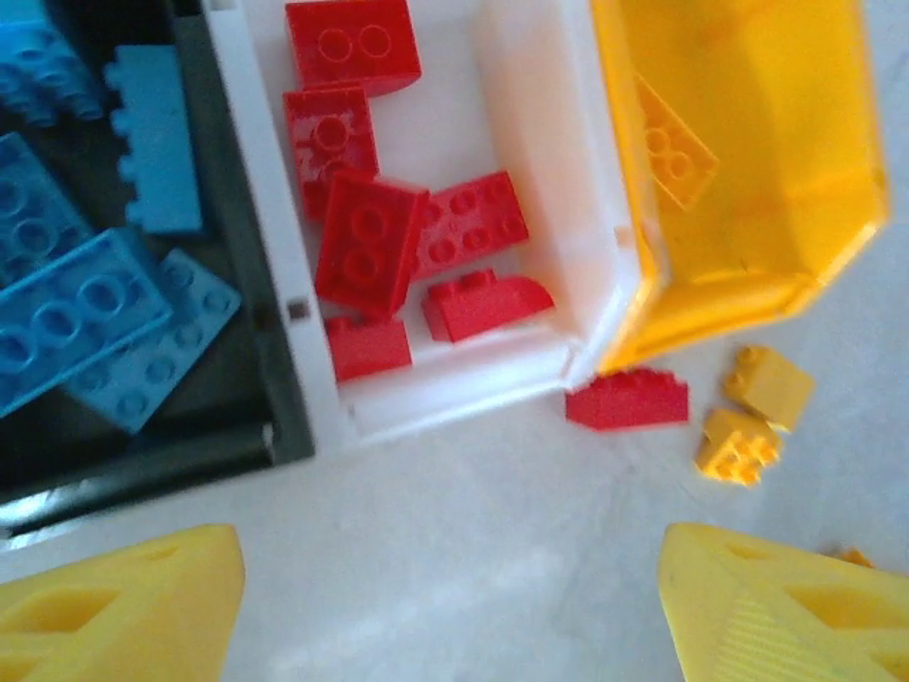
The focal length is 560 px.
Query: Does the yellow brick near x=764, y=382 fit in 1.7 cm of space side to side? (Y/N)
Result: N
Query: Find the depth of the yellow brick near x=764, y=382. (Unit: cm) Just the number.
Result: 29
Query: How far would I have to move to get from the yellow brick near x=764, y=382 to the blue brick near x=95, y=301 in a straight line, in cm? Just the number.
Result: 30
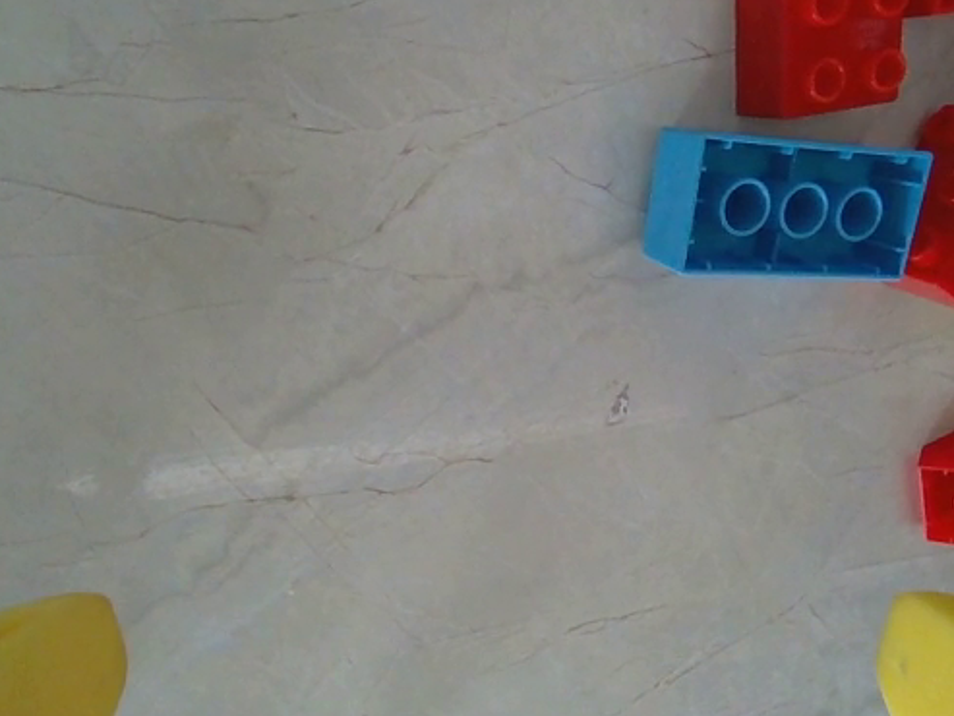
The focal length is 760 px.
Query: Does the blue brick fit in 2 cm of space side to side? (Y/N)
Result: N
Query: Find the depth of the blue brick. (Unit: cm) Just the number.
Result: 17
